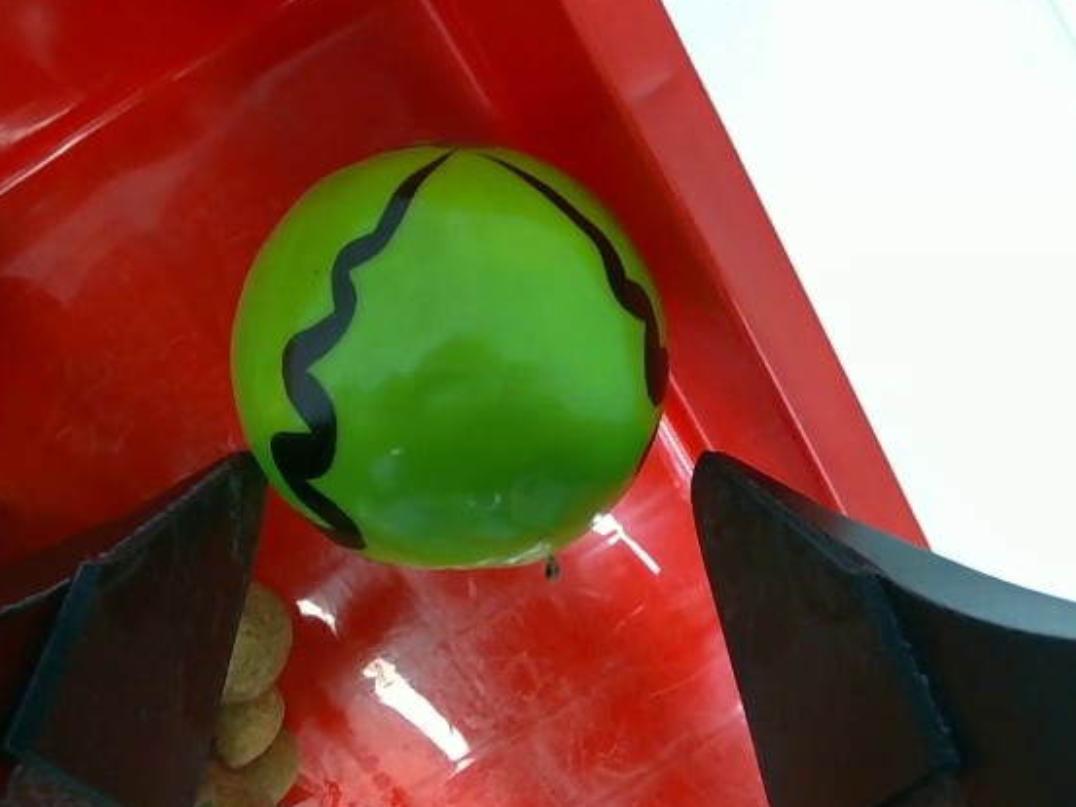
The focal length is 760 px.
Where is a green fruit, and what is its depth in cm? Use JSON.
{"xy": [448, 352], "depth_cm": 11.6}
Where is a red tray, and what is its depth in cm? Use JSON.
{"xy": [102, 86], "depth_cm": 16.1}
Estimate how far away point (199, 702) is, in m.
0.116
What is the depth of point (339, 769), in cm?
22.2
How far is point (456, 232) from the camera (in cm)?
11.8
